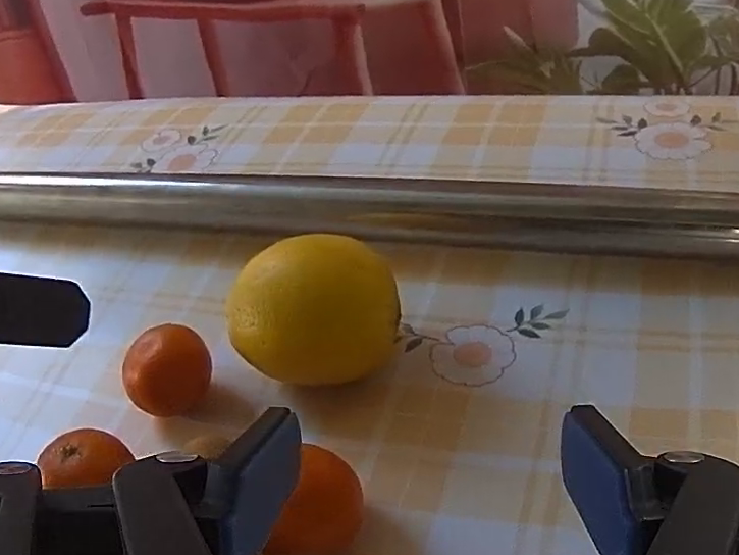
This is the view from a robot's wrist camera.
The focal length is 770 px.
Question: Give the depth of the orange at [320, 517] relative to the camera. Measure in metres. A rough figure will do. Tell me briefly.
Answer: The z-distance from the camera to the orange at [320, 517] is 0.20 m.

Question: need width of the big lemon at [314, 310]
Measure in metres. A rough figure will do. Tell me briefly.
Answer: The span of the big lemon at [314, 310] from edge to edge is 0.06 m.

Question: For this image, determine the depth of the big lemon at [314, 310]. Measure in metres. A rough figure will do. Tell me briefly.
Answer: Looking through the camera, the big lemon at [314, 310] is about 0.25 m away.

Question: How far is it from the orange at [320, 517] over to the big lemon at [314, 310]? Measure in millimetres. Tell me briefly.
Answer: The distance of the orange at [320, 517] from the big lemon at [314, 310] is about 69 mm.

